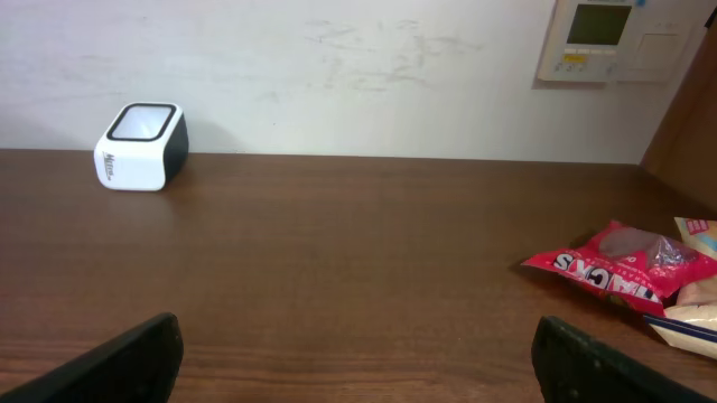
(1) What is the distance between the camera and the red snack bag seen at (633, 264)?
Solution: Depth: 324 millimetres.
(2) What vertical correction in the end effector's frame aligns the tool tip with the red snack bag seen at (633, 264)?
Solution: Shift 117 millimetres down.
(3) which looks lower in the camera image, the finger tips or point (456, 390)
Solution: Point (456, 390) is lower in the camera image.
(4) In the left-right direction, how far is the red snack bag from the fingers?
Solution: It comes to 250 millimetres right.
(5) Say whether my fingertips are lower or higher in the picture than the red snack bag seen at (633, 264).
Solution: The fingertips are lower in the picture.
